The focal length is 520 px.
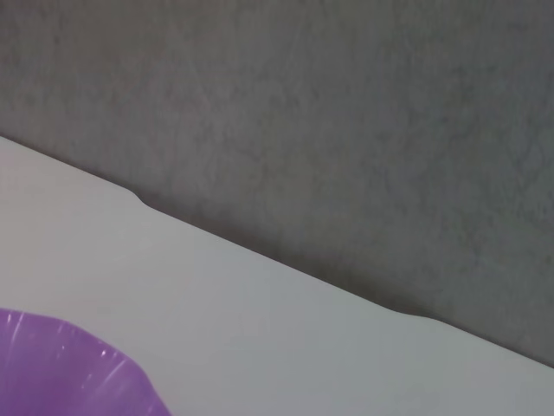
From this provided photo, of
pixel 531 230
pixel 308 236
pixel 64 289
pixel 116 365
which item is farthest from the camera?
pixel 308 236

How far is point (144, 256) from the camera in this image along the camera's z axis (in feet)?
1.76

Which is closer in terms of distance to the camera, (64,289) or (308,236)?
(64,289)

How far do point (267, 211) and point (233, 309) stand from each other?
0.17m

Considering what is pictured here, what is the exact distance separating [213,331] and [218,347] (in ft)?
0.07

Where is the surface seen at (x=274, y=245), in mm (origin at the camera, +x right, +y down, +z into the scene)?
(-10, 44, 631)

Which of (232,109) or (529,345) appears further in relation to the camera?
(232,109)

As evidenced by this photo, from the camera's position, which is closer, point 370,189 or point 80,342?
point 80,342

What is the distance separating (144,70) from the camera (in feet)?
2.11

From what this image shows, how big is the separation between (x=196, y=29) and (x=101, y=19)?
13.3 centimetres

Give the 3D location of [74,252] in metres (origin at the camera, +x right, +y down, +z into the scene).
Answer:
(-0.199, 0.041, 0.503)

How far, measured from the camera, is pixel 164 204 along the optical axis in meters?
0.68

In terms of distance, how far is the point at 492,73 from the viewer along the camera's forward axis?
0.50 m

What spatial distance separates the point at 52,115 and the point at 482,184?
0.56m

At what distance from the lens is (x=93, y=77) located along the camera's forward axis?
67.5cm

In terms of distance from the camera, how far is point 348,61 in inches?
21.60

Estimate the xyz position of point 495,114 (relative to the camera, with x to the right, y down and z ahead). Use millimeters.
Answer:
(203, -90, 504)

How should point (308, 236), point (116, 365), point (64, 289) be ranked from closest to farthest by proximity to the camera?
1. point (116, 365)
2. point (64, 289)
3. point (308, 236)

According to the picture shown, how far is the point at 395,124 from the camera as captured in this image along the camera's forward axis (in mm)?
542

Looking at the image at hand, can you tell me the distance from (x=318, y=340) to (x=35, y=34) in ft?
1.78

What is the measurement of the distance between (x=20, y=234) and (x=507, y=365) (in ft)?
1.62

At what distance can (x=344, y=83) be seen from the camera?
21.84 inches

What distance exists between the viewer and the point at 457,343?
0.54m
